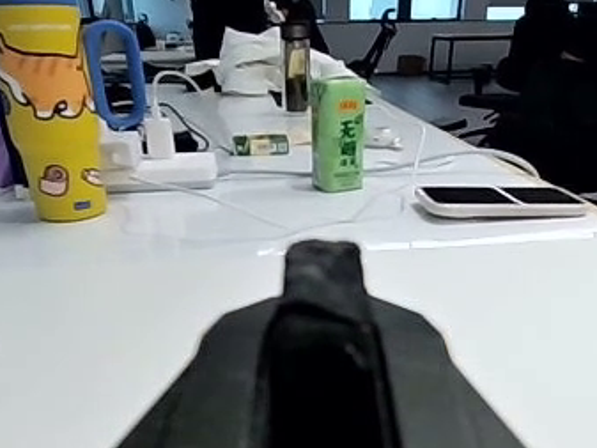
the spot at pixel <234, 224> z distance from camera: 48.3 cm
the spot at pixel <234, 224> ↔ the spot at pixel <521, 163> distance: 38.4 cm
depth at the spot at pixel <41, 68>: 48.3 cm
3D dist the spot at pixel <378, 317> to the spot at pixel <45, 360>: 25.5 cm
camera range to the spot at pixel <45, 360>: 28.0 cm
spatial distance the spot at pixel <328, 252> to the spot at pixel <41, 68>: 47.0 cm
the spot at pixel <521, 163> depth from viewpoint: 66.8 cm
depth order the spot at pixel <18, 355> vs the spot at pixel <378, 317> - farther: the spot at pixel <18, 355>
